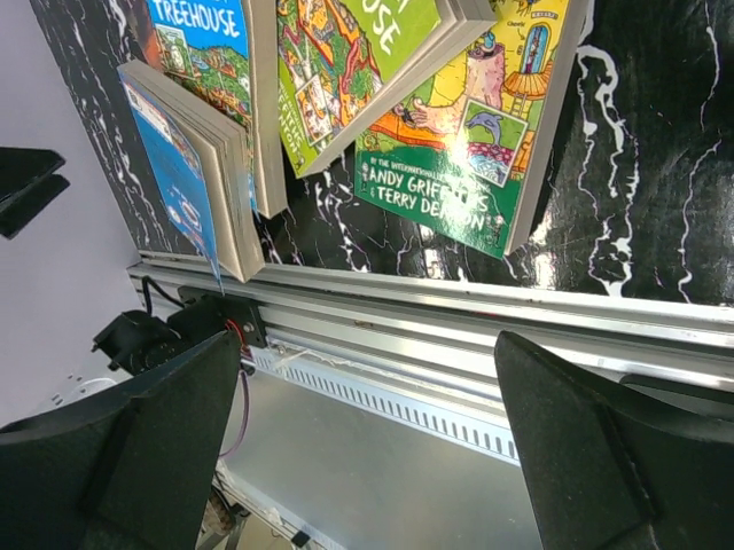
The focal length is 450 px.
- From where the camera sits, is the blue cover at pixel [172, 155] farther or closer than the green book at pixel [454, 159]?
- farther
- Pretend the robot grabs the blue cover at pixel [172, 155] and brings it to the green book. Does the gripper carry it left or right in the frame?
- right
